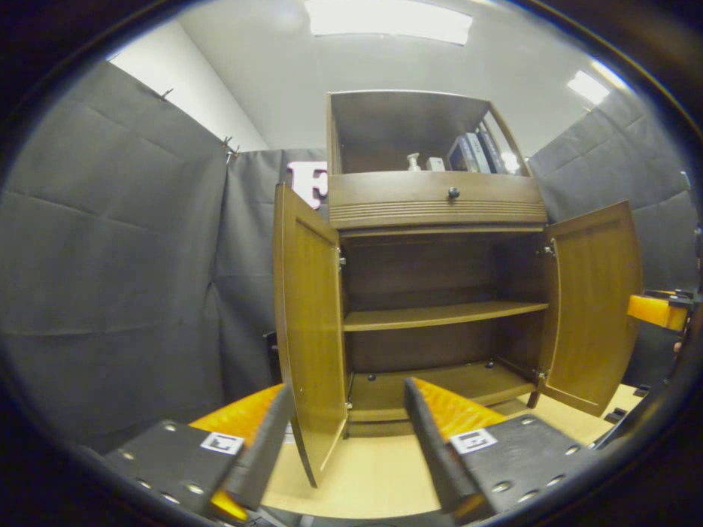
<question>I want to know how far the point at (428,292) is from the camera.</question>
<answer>83.7 centimetres</answer>
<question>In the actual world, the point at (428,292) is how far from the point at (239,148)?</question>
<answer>151.3 centimetres</answer>
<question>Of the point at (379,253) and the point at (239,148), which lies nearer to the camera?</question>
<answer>The point at (379,253)</answer>
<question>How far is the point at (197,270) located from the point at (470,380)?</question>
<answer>115.4 centimetres</answer>
